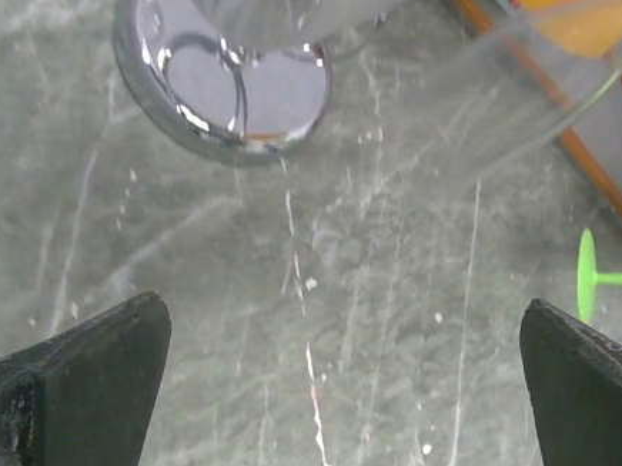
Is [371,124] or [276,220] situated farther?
[371,124]

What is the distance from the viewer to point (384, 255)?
443 mm

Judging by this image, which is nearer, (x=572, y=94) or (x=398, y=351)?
(x=572, y=94)

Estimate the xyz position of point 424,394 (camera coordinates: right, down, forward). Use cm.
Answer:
(8.1, 11.4, 43.0)

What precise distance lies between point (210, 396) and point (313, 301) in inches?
3.57

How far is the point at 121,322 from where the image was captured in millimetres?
125

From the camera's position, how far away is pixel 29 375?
0.095 m

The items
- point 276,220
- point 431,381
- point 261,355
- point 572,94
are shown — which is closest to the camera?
point 572,94

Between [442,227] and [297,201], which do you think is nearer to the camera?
[297,201]

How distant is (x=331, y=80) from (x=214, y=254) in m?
0.157

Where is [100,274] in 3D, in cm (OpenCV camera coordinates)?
(-11.0, 2.2, 33.7)

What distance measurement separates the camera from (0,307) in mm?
308

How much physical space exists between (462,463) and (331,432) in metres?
0.115

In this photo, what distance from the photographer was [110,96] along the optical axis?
0.365 meters

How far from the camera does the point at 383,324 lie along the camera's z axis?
0.426 meters

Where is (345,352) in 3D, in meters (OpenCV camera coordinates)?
(0.024, 0.079, 0.405)

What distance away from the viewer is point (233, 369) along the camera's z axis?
36.2 cm

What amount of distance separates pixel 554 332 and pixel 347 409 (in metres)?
0.293

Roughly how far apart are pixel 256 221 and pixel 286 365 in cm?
9.2

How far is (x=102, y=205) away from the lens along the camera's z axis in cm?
34.7

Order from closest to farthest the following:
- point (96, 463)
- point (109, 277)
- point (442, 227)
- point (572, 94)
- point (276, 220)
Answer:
1. point (96, 463)
2. point (572, 94)
3. point (109, 277)
4. point (276, 220)
5. point (442, 227)

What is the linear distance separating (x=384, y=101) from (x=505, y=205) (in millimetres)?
146

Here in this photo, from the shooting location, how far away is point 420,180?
482 mm
